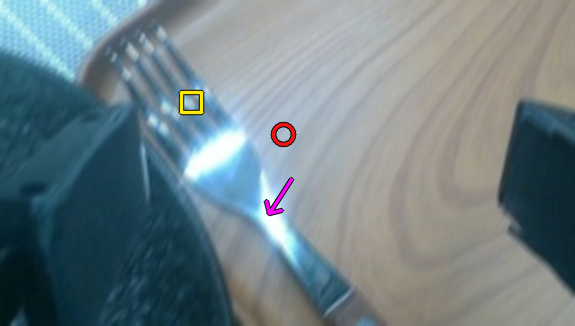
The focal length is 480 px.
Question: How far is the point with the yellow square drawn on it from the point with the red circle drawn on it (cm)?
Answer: approx 3.4 cm

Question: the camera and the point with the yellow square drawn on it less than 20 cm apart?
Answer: Yes

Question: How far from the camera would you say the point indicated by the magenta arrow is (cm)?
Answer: Approximately 15.6 cm.

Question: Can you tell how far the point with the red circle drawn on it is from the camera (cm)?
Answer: It's about 16.6 cm away.

